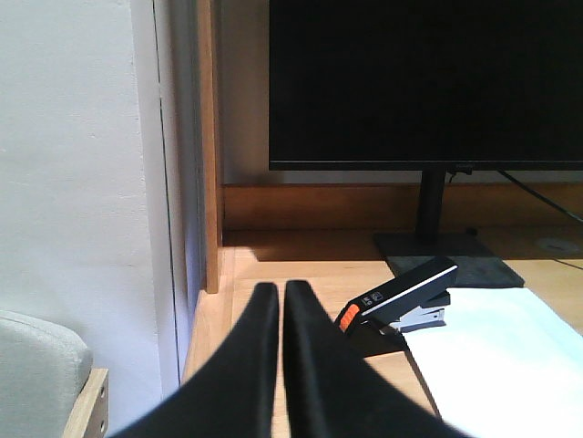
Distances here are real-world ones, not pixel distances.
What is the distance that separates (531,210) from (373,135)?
431 millimetres

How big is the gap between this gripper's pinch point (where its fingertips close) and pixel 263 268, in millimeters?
549

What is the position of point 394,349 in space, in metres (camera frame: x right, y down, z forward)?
(0.122, 0.158, 0.482)

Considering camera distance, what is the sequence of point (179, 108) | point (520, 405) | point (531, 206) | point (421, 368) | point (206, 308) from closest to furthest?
point (520, 405) → point (421, 368) → point (206, 308) → point (179, 108) → point (531, 206)

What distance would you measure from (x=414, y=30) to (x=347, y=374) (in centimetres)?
56.7

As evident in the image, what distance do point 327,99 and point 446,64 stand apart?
0.16 meters

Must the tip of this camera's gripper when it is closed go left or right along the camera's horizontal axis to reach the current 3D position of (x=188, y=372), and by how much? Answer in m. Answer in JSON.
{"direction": "left", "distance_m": 0.091}

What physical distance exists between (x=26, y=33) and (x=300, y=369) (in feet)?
1.66

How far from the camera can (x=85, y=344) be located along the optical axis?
1.833ft

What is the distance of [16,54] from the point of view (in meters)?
0.47

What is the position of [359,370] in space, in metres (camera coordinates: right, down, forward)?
(0.013, 0.029, 0.077)

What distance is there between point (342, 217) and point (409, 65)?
31.1cm

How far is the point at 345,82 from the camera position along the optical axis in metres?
0.58

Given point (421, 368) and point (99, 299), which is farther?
point (99, 299)

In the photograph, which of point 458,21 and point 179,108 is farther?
point 179,108

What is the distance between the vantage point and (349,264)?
2.237ft

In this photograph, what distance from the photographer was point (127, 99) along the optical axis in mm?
496

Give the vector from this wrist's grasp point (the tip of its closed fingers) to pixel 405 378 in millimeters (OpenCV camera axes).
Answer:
(121, 141, 319)

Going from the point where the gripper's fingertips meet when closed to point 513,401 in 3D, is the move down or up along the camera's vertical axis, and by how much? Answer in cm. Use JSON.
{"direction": "down", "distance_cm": 15.0}

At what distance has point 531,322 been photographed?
537mm

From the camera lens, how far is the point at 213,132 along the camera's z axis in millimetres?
520

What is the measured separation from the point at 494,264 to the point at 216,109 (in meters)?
0.46

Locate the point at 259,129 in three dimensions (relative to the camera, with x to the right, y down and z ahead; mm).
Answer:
(-35, -122, 777)

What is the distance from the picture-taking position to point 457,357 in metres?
0.47

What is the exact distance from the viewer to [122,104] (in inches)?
19.56

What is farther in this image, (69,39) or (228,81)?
(228,81)

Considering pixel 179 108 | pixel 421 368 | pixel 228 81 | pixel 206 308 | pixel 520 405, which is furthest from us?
pixel 228 81
